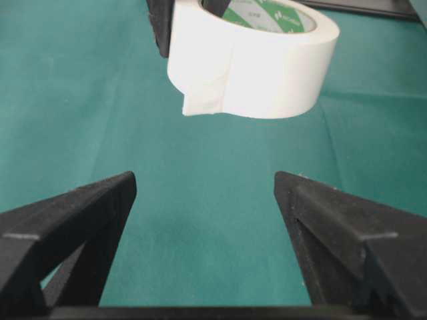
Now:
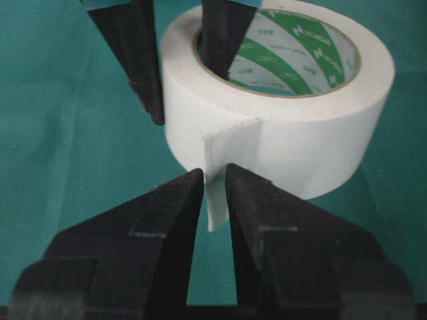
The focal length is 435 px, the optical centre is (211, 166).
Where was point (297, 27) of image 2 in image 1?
[278, 11]
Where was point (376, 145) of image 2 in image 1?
[338, 137]
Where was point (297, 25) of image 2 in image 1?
[278, 10]
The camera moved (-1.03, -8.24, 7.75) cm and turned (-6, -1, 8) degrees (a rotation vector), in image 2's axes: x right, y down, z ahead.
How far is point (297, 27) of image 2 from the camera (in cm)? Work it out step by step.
In image 1: (278, 11)
Lens distortion: small
With the camera's turn undone = (278, 11) rotated by (6, 1, -8) degrees = (262, -52)
Shift in y = -52 - 27 = -79 px
Pixels from centre = -52 - 166 = -218 px
Depth = (focal length · move down - pixels from centre · move ahead) / shift = (435 · (-8.24) - (-218) · 7.75) / (-79) = (-3584.4 - (-1689.5)) / (-79) = -1894.9 / (-79) = 24.0 cm
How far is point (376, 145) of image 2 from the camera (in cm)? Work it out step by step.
In image 1: (338, 137)
Lens distortion: small
With the camera's turn undone = (338, 137) rotated by (6, 1, -8) degrees = (340, 72)
Shift in y = 72 - 145 = -73 px
Pixels from centre = 72 - 166 = -94 px
Depth = (focal length · move down - pixels from centre · move ahead) / shift = (435 · (-8.24) - (-94) · 7.75) / (-73) = (-3584.4 - (-728.5)) / (-73) = -2855.9 / (-73) = 39.1 cm
